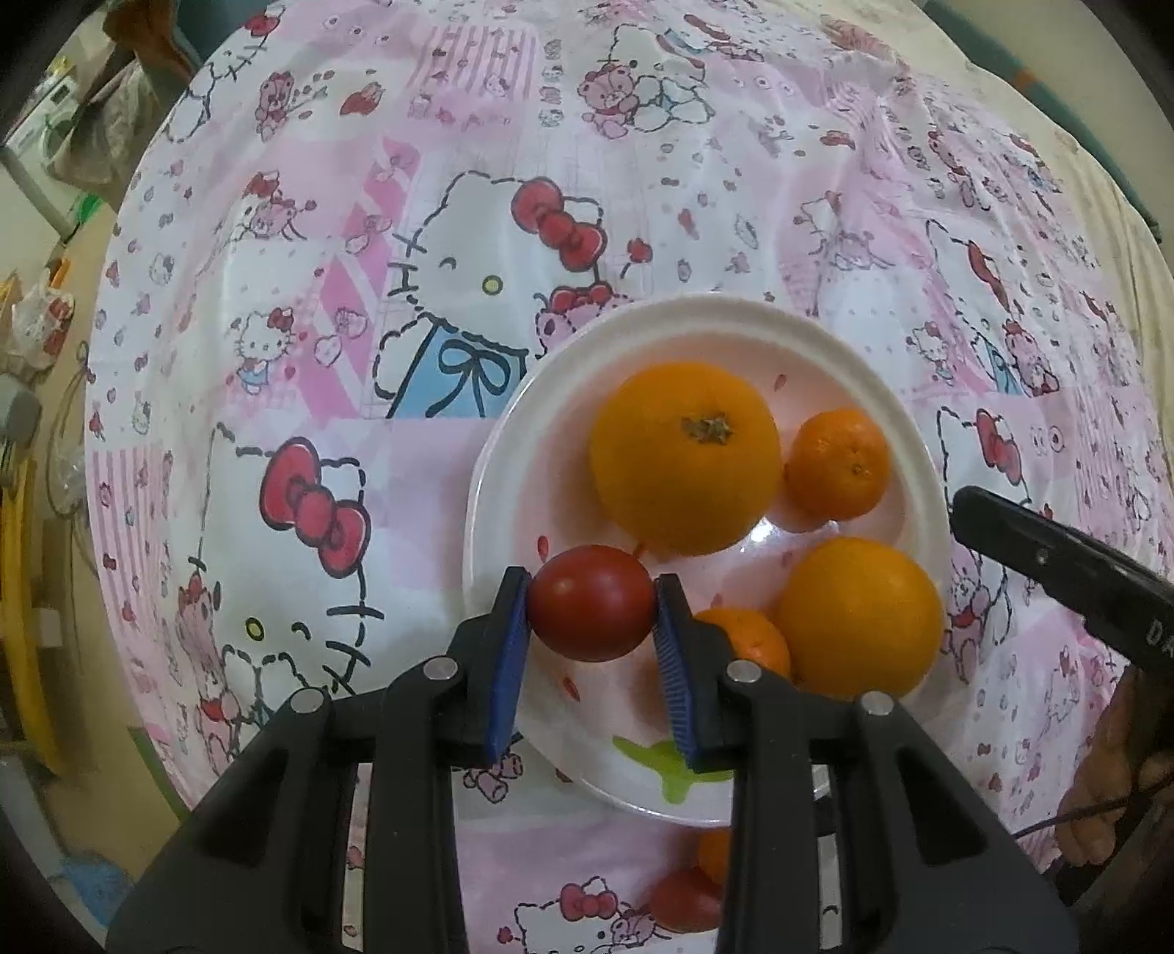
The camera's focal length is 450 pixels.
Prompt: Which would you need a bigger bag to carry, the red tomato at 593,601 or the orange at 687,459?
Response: The orange.

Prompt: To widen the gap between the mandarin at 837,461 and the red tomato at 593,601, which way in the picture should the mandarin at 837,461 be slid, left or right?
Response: Right.

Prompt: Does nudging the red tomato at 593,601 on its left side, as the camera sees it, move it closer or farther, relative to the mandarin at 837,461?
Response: Closer.

